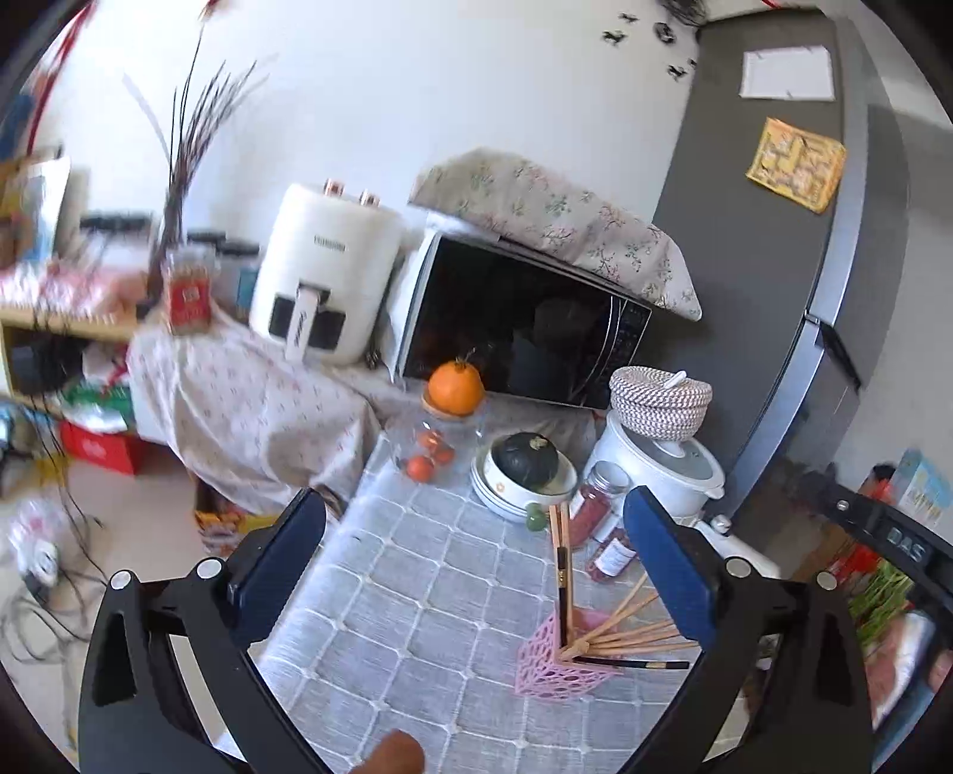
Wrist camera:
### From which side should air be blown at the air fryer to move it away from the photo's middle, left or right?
right

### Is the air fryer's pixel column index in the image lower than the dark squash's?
yes

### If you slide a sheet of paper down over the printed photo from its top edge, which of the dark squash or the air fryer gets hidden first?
the air fryer

